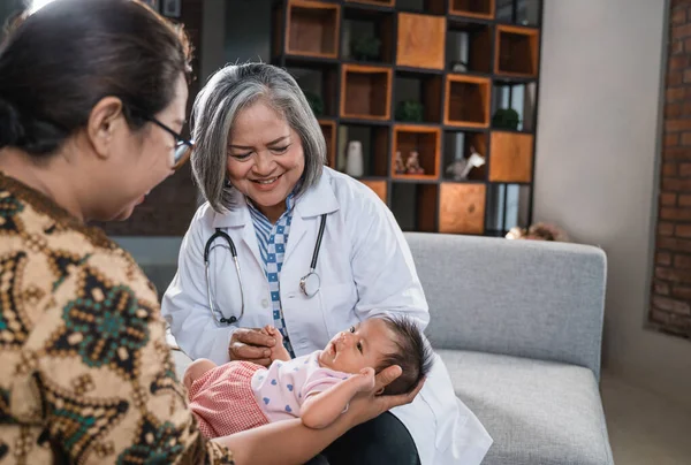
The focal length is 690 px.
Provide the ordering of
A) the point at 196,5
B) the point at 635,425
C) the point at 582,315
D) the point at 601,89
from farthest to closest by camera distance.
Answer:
the point at 196,5
the point at 601,89
the point at 635,425
the point at 582,315

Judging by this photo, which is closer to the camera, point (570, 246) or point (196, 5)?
point (570, 246)

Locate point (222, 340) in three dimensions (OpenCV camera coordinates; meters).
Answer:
(-0.30, 0.27, 1.70)

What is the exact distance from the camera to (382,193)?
4500mm

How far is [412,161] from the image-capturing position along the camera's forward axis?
470cm

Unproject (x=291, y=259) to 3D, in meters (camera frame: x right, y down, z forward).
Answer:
(-0.13, 0.07, 1.72)

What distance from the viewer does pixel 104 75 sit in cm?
80

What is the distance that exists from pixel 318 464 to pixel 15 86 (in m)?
0.91

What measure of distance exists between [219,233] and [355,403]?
0.68 metres

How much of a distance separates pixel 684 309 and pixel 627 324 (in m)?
0.44

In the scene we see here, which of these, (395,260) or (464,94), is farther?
(464,94)

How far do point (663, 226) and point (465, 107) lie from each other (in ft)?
5.63

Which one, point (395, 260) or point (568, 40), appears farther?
point (568, 40)

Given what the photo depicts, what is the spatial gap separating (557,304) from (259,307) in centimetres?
104

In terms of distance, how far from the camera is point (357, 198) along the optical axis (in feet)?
5.84

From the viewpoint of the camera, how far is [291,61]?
4.38 meters

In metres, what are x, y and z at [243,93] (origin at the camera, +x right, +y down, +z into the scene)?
(-0.24, -0.33, 1.64)

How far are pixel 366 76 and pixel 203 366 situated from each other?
337cm

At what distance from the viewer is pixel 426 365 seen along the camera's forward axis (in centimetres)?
150

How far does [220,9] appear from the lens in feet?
19.3

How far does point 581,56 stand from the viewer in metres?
4.36

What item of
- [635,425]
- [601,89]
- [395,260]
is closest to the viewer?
[395,260]

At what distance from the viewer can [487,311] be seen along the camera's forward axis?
2311 millimetres
